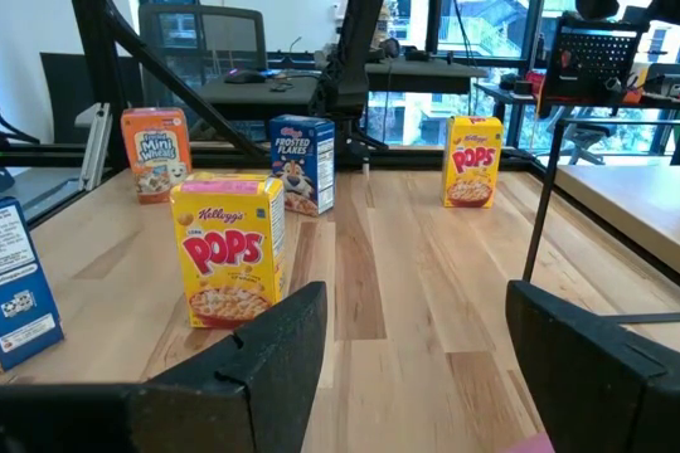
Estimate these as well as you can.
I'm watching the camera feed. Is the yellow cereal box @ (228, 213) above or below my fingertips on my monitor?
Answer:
above
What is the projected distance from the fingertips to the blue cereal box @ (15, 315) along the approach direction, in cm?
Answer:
15.0 cm
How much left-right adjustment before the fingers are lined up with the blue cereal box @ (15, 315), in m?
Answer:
left 0.271 m
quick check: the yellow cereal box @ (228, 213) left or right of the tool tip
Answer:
left
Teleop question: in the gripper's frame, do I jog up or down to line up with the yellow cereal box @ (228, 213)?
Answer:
down
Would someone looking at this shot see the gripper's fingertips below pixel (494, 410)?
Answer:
nope
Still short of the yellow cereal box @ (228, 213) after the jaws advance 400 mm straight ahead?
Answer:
nope
